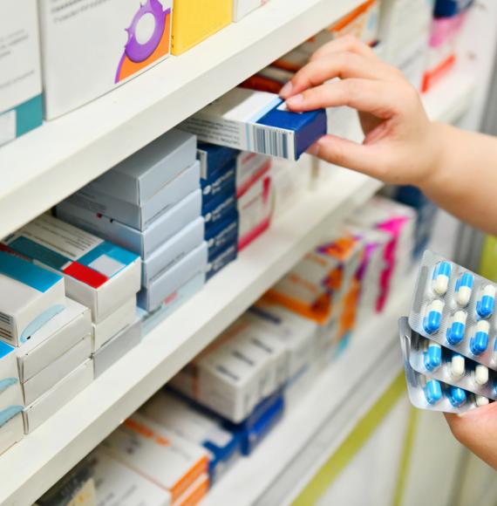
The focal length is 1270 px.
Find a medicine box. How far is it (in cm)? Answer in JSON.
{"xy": [256, 125], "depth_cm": 75.8}
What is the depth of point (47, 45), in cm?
64.2
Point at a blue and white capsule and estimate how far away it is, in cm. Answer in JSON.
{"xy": [433, 317], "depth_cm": 73.1}
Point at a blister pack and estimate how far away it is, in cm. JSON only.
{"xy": [455, 309], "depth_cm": 74.9}
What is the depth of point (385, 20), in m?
0.951
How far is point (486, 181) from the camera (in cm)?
91.8
